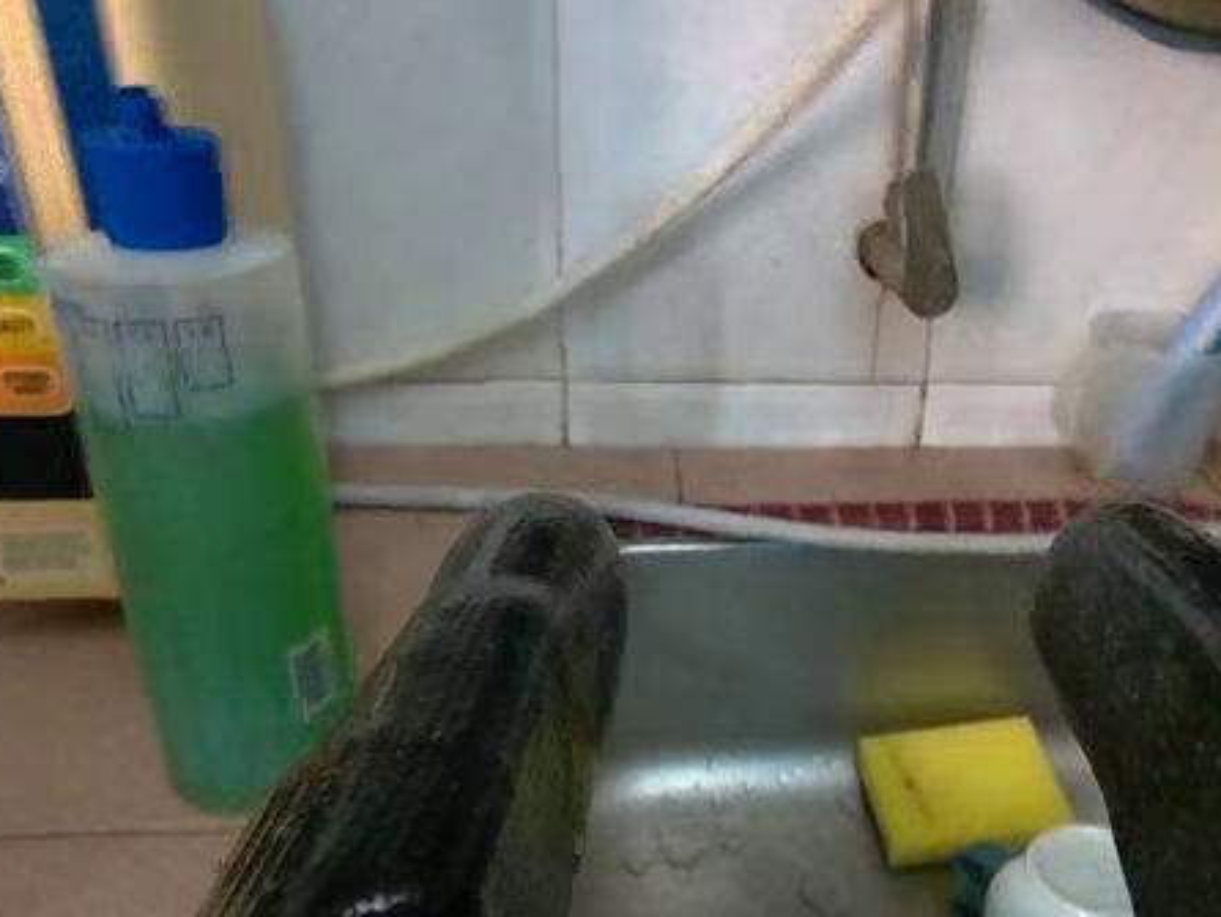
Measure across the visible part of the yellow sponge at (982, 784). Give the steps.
True span ≈ 9.4 cm
Endpoints: (871, 806), (1049, 771)
Span in pixels = √((1049 − 871)² + (806 − 771)²) = 181 px
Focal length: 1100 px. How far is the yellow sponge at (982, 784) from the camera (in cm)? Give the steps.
Distance from the camera = focal length × true span ÷ span in pixels = 1100 × 9.4 ÷ 181 = 57.1 cm
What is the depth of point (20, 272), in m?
0.340
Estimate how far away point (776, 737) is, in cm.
57.5
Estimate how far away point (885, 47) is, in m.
0.510
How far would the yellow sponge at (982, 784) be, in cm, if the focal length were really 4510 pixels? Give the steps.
Distance from the camera = focal length × true span ÷ span in pixels = 4510 × 9.4 ÷ 181 = 234.2 cm
